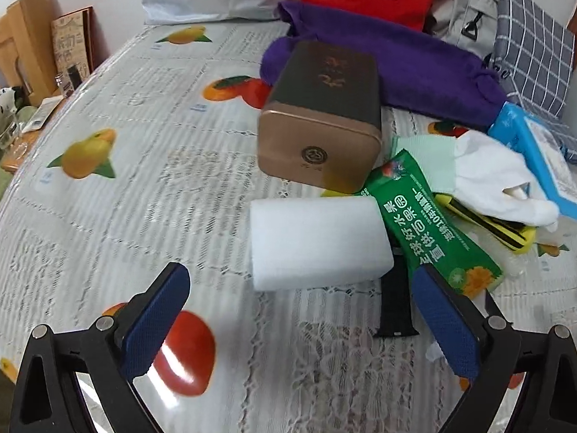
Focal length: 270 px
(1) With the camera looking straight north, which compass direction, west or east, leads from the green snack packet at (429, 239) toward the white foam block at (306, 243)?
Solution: west
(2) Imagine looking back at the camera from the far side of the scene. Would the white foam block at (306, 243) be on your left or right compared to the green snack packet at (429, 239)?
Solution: right
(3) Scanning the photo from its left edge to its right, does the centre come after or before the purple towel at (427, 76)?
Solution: before
